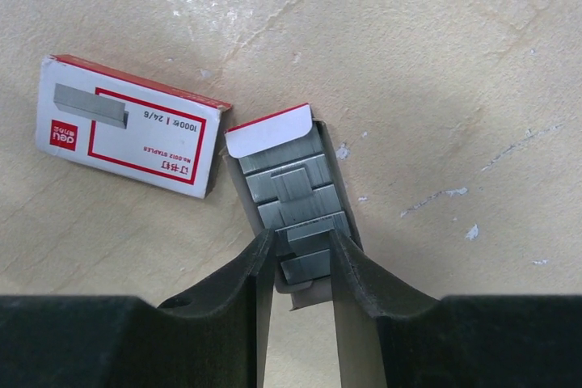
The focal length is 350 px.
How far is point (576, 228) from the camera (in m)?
0.158
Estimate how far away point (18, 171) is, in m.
0.157
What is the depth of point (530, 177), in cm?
15.2
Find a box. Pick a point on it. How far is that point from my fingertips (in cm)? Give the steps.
Where the fingertips would meet: at (301, 235), depth ≈ 15.0 cm
Box: at (124, 124), depth ≈ 13.3 cm
Forward = object depth - fingertip depth = 13.3 - 15.0 = -1.7 cm
Right of the fingertips ≈ -6.8 cm
Down from the fingertips ≈ -4.4 cm
Total distance = sqrt(forward^2 + right^2 + down^2) = sqrt((-1.7)^2 + (-6.8)^2 + (-4.4)^2) = 8.3 cm
